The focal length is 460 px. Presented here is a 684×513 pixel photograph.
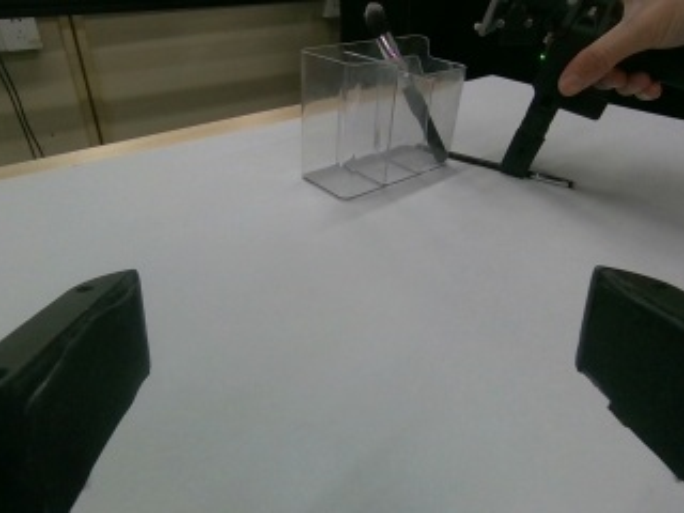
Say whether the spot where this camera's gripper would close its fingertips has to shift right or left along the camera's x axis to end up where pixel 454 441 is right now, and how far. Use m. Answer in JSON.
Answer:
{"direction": "right", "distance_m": 0.041}

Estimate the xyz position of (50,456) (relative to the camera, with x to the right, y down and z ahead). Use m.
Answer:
(-0.040, 0.027, 0.061)

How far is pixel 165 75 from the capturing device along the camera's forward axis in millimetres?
1420

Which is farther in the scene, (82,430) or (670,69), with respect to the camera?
(670,69)

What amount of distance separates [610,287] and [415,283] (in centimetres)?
18.9

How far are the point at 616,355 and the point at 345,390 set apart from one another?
138 mm

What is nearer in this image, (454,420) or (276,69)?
(454,420)

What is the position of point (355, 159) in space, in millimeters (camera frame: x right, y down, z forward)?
(10, -71, 340)

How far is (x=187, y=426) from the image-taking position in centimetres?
18.5

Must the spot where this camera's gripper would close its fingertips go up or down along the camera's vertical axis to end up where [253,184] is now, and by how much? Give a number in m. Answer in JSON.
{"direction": "up", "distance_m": 0.065}

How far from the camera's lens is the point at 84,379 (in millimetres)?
69

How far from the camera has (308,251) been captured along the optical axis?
0.297 meters

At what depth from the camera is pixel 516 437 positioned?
192mm

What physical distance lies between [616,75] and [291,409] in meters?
0.323

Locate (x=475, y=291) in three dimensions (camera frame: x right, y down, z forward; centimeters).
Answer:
(7.7, 2.0, 27.2)

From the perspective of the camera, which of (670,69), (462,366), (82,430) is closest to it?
(82,430)

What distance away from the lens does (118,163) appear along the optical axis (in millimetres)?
395

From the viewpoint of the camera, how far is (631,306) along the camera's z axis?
3.19 inches

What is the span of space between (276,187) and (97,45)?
4.005 ft

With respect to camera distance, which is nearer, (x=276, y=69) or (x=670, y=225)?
(x=670, y=225)

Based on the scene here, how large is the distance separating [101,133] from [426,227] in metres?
1.359

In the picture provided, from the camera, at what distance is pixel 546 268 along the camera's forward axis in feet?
0.968

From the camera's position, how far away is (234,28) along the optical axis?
1.496 metres

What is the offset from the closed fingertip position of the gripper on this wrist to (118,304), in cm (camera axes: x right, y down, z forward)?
(-4.3, 0.2, -3.4)

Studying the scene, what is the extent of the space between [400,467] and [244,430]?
0.063 metres

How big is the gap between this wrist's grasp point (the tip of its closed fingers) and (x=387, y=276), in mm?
167

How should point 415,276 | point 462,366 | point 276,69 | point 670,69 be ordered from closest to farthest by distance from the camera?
1. point 462,366
2. point 415,276
3. point 670,69
4. point 276,69
